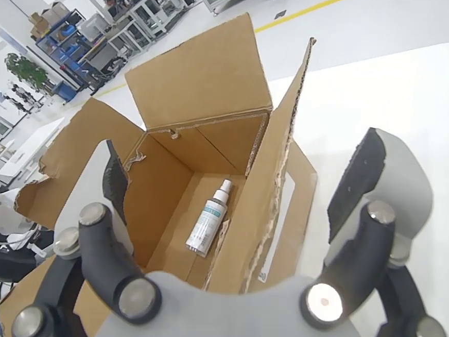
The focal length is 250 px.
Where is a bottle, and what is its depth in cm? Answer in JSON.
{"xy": [207, 225], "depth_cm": 42.4}
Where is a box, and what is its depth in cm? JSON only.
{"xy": [203, 98], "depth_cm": 37.8}
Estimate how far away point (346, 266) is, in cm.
6.7
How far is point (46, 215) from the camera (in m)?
0.380
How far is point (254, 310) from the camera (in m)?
0.056
